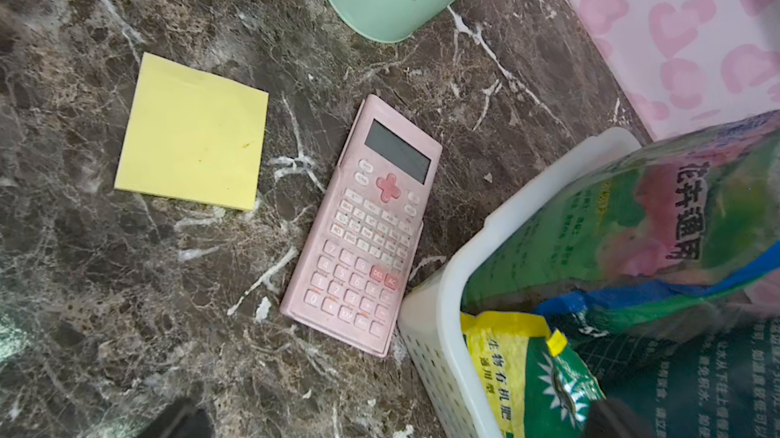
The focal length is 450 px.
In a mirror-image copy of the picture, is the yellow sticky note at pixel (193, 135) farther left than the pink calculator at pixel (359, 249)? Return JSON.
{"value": "no"}

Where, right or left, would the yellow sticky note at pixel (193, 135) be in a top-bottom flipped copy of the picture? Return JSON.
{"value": "left"}

